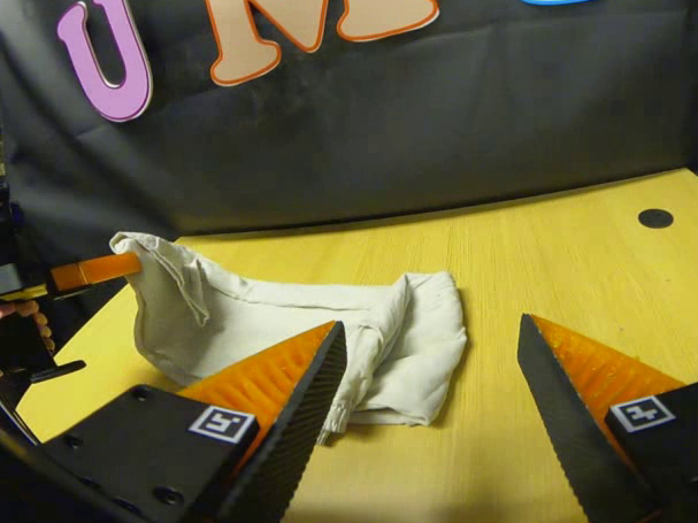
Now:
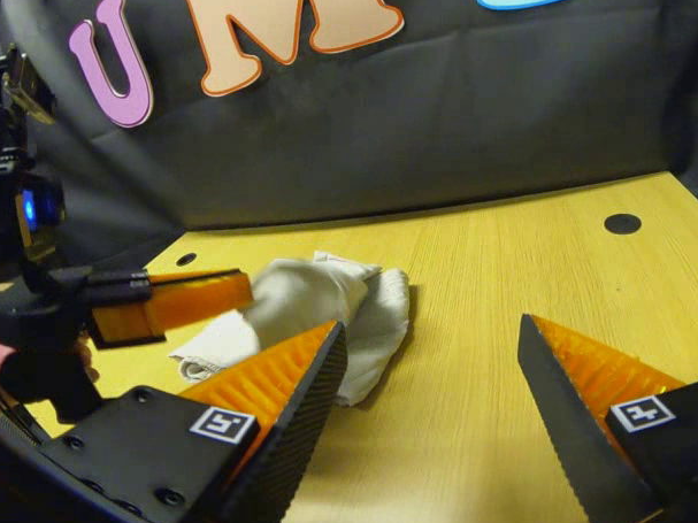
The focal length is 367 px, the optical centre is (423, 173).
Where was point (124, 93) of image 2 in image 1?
[119, 83]
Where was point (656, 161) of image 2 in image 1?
[676, 158]
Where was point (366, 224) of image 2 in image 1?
[387, 225]
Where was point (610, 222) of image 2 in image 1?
[643, 217]
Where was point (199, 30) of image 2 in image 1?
[212, 12]
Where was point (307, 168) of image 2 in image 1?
[325, 165]
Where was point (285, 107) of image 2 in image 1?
[304, 99]
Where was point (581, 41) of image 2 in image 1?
[614, 40]
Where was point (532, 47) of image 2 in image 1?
[569, 44]
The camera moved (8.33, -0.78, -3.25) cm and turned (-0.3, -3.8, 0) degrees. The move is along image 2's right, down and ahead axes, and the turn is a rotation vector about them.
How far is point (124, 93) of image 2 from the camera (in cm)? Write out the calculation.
Same point in image 1: (119, 83)
Lens distortion: too large to triangulate
Depth ≈ 53.8 cm
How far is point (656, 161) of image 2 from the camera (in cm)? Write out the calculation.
Same point in image 1: (676, 158)
Lens distortion: too large to triangulate
Depth ≈ 55.8 cm
